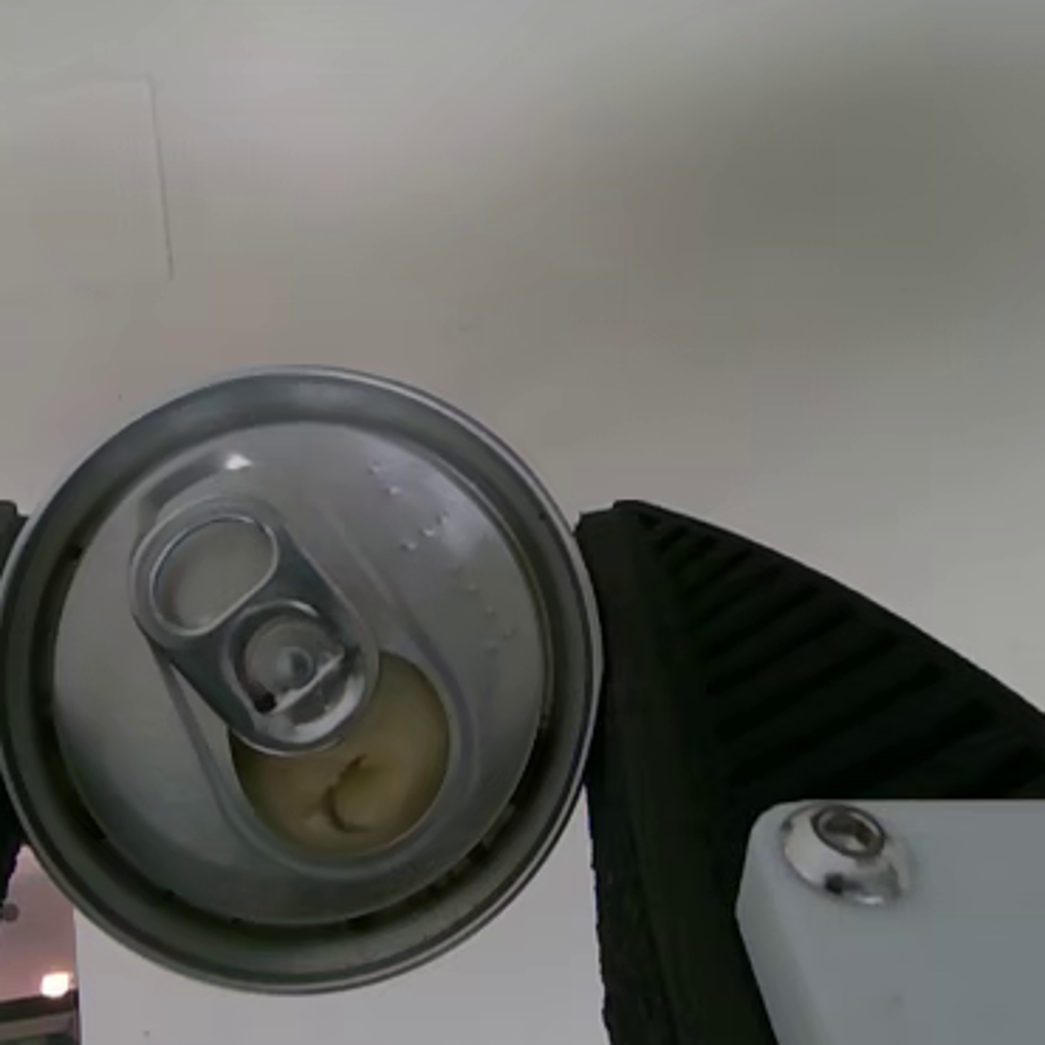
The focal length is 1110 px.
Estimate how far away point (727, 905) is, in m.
0.073
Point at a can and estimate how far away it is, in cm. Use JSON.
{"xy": [297, 651], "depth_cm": 10.1}
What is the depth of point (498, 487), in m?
0.110
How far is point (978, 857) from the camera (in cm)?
6.7
